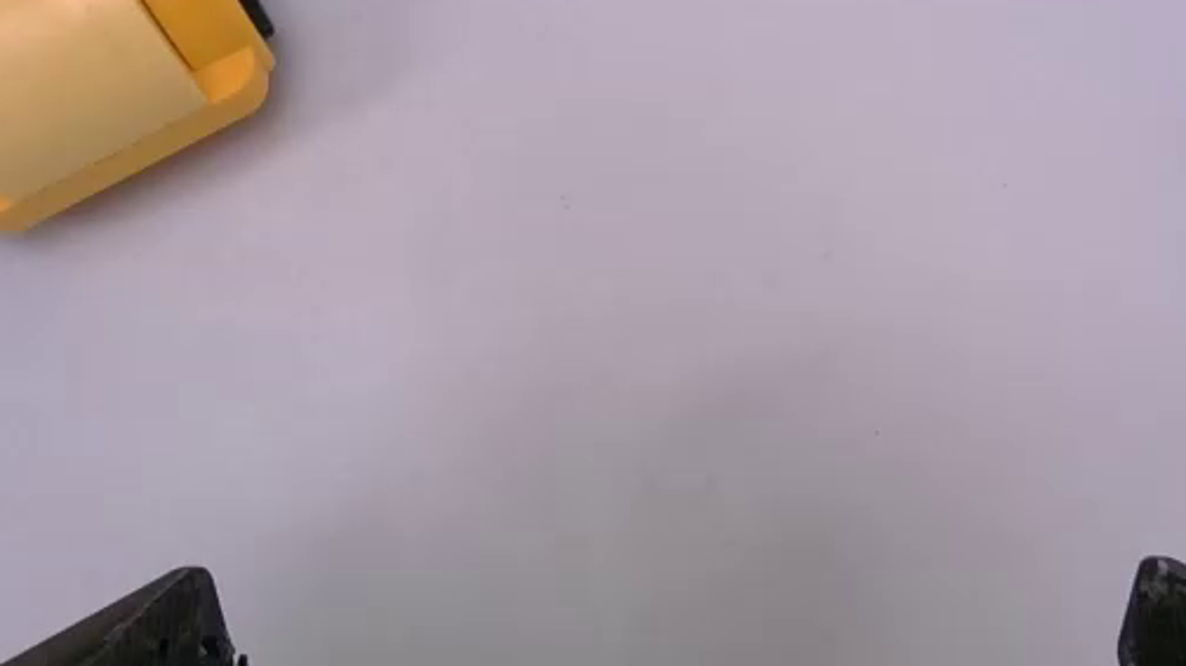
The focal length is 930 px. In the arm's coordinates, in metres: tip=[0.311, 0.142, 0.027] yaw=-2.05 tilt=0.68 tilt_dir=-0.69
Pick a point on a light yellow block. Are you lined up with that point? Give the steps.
Light yellow block: pixel (48, 69)
Where the gripper would land if lowered straight down: (617, 560)
Error right in the picture ≈ -0.081 m
Error up in the picture ≈ 0.069 m
Picture right, in the arm's axes = (cos(yaw), sin(yaw)) = (cos(-2.05), sin(-2.05)) = (-0.461, -0.887)
Picture up, in the arm's axes = (-sin(yaw), cos(yaw)) = (0.887, -0.461)
Move = error right × picture right + error up × picture up = -0.081 × (-0.461, -0.887) + 0.069 × (0.887, -0.461) = (0.099, 0.040) m
New position = tip + move = (0.311, 0.142) + (0.099, 0.040) = (0.410, 0.182) m
Length of the move = √(0.099² + 0.040²) = 0.107 m
Lined up (within 0.02 m)? 0.107 ≥ 0.02, so no
